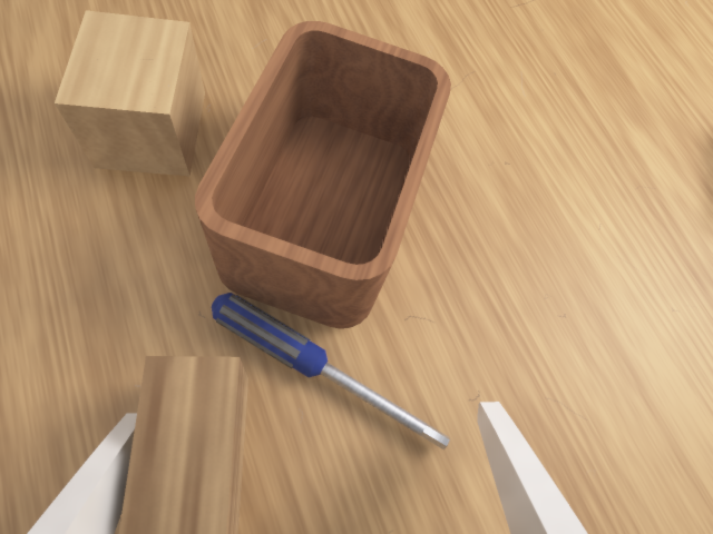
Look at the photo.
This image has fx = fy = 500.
what's the real distance the point at (598, 282) to the screwdriver at (306, 357)
I need it in mm. Answer: 136 millimeters.
Straight-line distance, the block at (187, 447) to the bin at (322, 172)? I need it in mm. Answer: 129 millimeters.
Give me the direct distance from the point at (87, 361) to the point at (435, 187). I need it in mm. Answer: 161 millimeters.
Depth-wise, which is further back, the block at (187, 447) or the point at (418, 244)? Answer: The point at (418, 244).
Guess how far the bin at (322, 172) is from the lens. I need it in mm. Answer: 224 millimeters.
